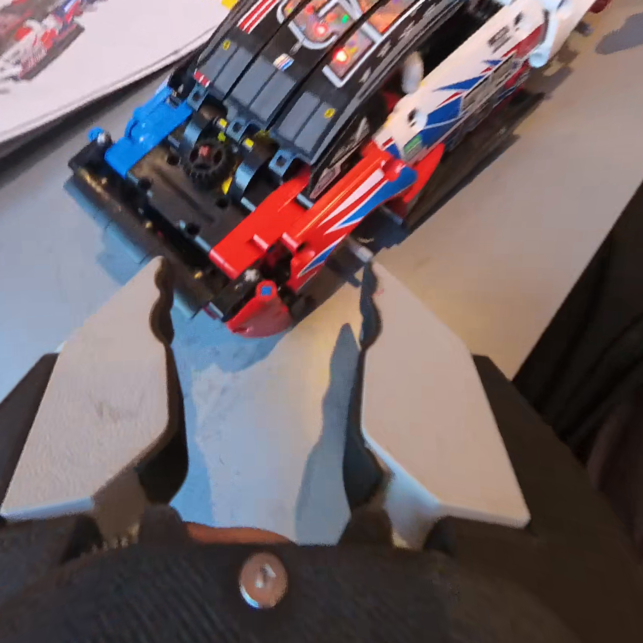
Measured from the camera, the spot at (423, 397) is eight centimetres away.
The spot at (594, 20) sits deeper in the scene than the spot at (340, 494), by nine centimetres.
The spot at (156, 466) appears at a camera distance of seven centimetres.
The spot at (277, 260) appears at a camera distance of sixteen centimetres.
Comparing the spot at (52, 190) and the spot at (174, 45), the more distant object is the spot at (174, 45).
